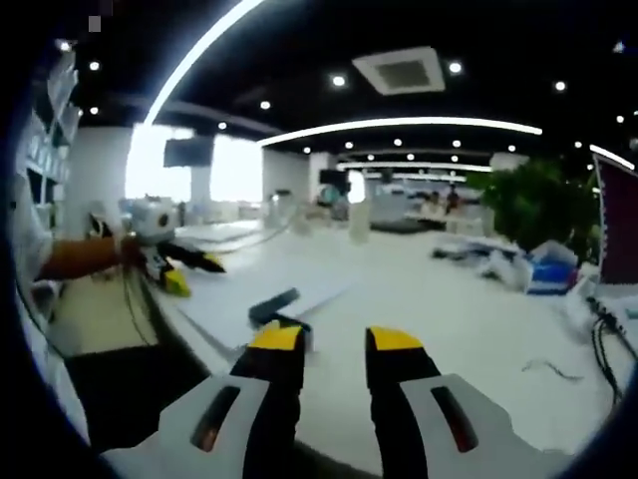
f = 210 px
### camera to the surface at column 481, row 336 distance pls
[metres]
That's 0.170 m.

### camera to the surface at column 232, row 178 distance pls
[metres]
That's 4.667 m.

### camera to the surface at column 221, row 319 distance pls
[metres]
That's 0.203 m.

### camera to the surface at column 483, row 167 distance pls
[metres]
That's 4.790 m.

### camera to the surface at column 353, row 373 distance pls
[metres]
That's 0.143 m.

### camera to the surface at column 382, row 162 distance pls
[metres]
That's 5.416 m.

